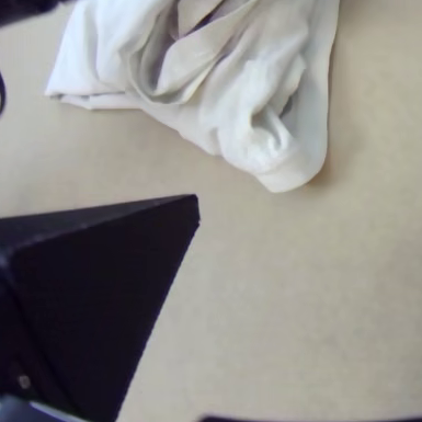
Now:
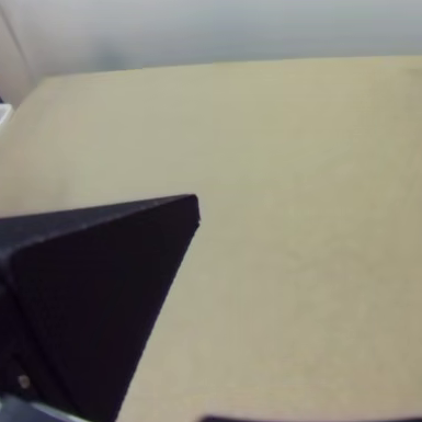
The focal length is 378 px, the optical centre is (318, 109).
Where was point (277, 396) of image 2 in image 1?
[225, 286]
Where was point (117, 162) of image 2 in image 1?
[54, 44]
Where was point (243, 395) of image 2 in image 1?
[188, 288]
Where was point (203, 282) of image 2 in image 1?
[135, 151]
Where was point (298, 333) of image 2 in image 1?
[240, 199]
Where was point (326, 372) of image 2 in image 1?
[277, 249]
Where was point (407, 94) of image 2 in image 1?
out of view
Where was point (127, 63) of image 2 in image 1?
out of view
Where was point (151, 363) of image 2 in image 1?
hidden
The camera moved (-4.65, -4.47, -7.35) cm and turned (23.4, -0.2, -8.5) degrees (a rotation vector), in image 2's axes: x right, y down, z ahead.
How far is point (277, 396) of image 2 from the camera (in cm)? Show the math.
Match in image 1: (225, 286)
Lens distortion: too large to triangulate
Depth ≈ 22.2 cm
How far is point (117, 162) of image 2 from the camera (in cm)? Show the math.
Match in image 1: (54, 44)
Lens distortion: too large to triangulate
Depth ≈ 47.1 cm
